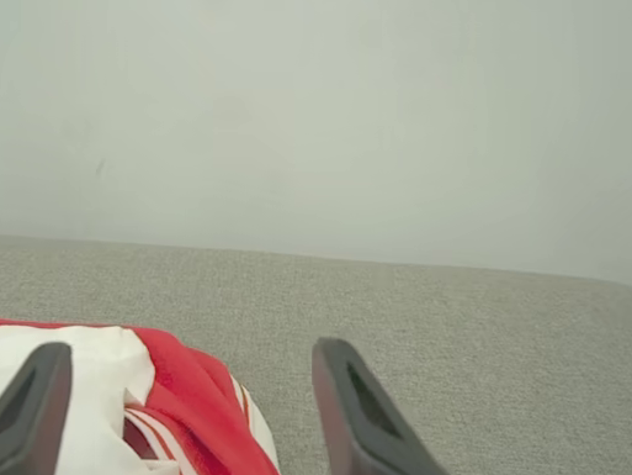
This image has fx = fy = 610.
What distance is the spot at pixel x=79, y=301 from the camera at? Approx. 14.5 inches
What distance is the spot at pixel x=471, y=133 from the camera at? Approx. 25.4 inches
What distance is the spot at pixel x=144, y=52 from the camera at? Approx. 23.1 inches
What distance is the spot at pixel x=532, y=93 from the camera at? Approx. 25.0 inches
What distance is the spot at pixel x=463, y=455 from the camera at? Approx. 11.5 inches
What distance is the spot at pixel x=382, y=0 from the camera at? Approx. 23.3 inches
